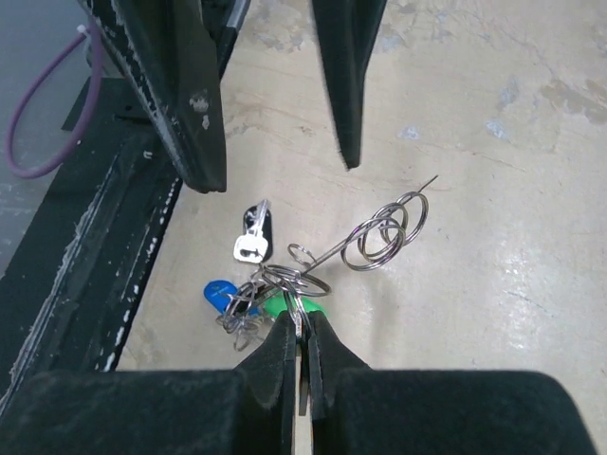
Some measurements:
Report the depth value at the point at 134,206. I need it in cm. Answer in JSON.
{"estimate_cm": 33.7}
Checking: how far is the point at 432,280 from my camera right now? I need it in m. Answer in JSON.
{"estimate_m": 0.287}
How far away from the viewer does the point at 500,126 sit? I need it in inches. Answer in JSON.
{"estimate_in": 13.3}
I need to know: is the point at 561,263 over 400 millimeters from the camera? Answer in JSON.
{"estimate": false}
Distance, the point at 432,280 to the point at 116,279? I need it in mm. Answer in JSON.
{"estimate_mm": 233}
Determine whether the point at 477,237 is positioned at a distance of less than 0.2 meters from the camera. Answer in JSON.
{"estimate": false}
